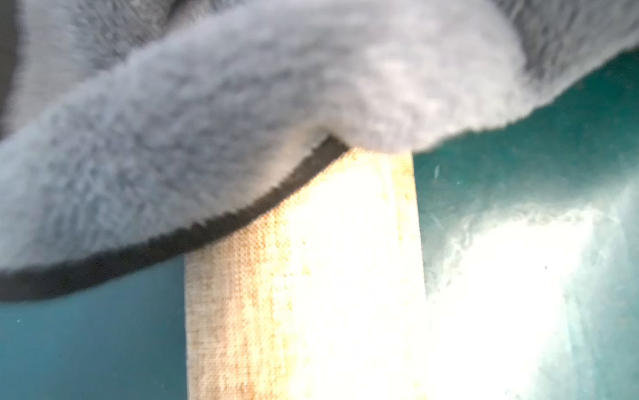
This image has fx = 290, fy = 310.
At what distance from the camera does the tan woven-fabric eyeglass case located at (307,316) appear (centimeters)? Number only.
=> 6.3
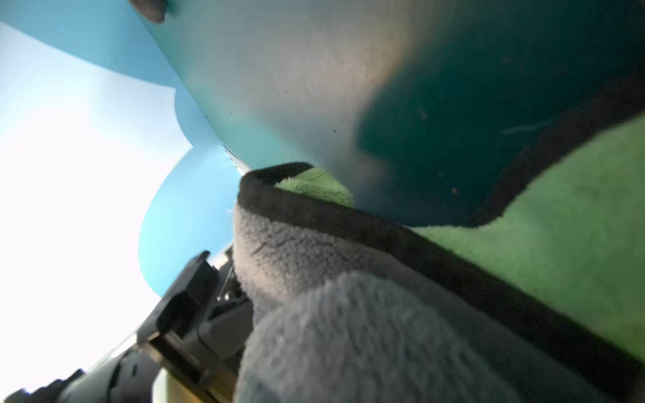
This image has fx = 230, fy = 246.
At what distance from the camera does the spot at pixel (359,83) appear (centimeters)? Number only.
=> 9.3
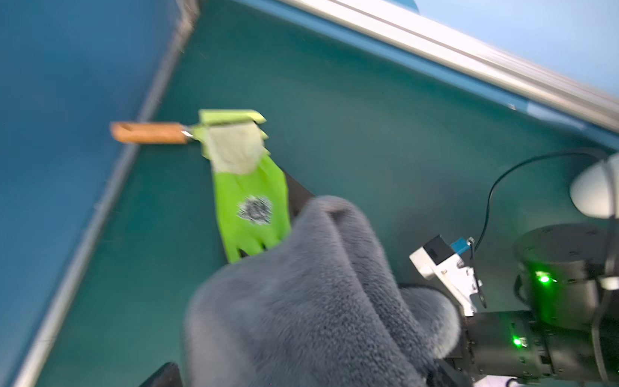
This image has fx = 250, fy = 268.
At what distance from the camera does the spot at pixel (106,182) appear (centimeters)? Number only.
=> 32.9
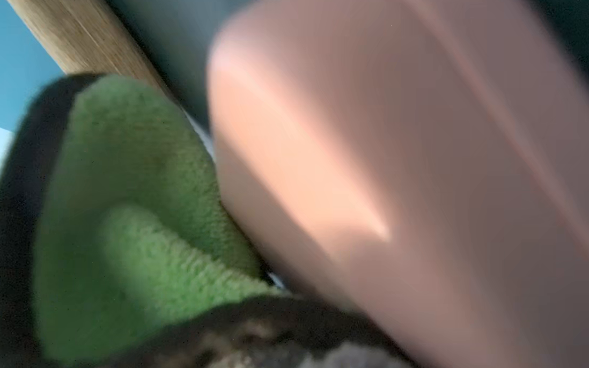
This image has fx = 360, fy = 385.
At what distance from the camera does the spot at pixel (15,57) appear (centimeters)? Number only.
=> 59.3
